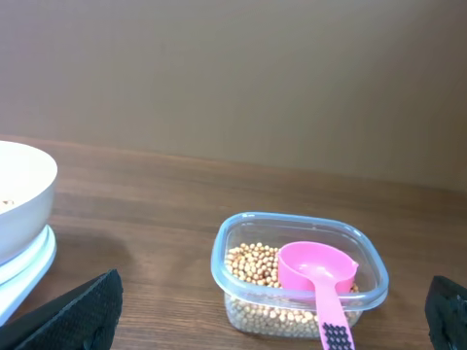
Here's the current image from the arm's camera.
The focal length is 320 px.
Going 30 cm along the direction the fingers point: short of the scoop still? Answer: No.
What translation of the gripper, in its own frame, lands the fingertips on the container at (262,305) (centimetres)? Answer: Left: 1.1 cm, down: 13.6 cm, forward: 12.0 cm.
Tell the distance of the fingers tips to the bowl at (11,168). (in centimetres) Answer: About 36.8 cm.
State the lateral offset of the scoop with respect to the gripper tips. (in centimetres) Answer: Right: 4.5 cm.
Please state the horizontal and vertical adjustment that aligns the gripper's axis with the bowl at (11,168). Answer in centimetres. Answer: Left: 28.1 cm, down: 6.1 cm.
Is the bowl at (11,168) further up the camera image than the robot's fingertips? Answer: Yes.
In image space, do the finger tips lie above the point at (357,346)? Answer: Yes.
